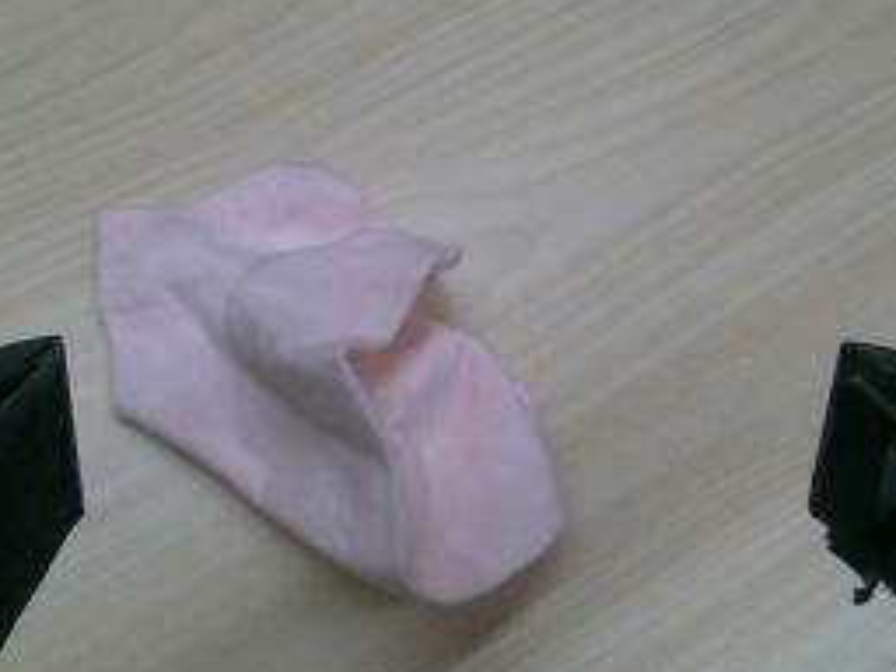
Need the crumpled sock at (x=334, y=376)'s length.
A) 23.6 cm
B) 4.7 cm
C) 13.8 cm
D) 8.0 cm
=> C
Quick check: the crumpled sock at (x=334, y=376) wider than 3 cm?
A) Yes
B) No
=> A
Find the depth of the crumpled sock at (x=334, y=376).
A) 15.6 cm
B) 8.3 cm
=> A
